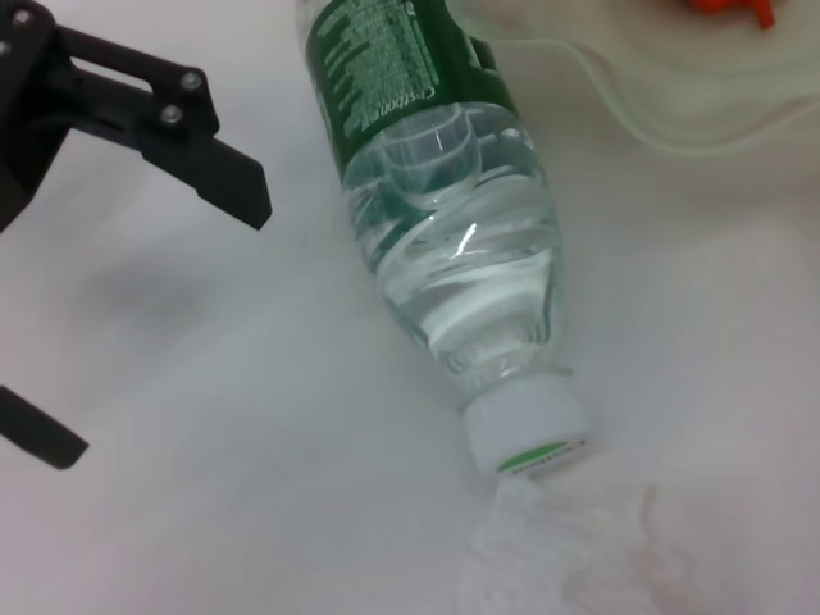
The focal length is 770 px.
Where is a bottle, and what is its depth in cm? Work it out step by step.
Pixel: (436, 218)
Edge pixels: (361, 253), (551, 201)
Span in pixels = √((551 - 361)² + (253 - 201)²) = 197 px
Actual span ≈ 5.5 cm
Depth = focal length · actual span / span in pixels = 770 · 5.5 / 197 = 21.5 cm
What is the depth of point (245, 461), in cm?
24.5
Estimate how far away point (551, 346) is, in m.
0.203
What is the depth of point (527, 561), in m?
0.218
